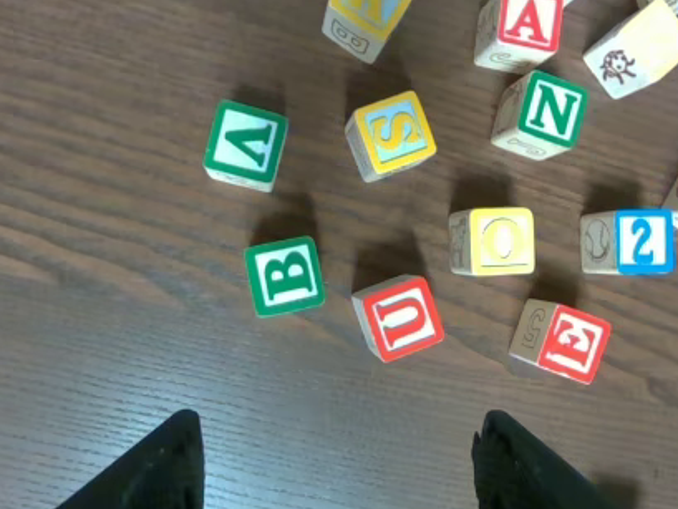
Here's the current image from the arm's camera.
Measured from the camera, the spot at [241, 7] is 25.6 centimeters away.
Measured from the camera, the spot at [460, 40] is 27.0 centimeters away.
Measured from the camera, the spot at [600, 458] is 27.8 centimeters away.
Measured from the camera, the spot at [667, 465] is 28.3 centimeters away.
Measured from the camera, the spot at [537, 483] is 6.8 centimeters away.
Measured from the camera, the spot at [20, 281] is 24.2 centimeters away.
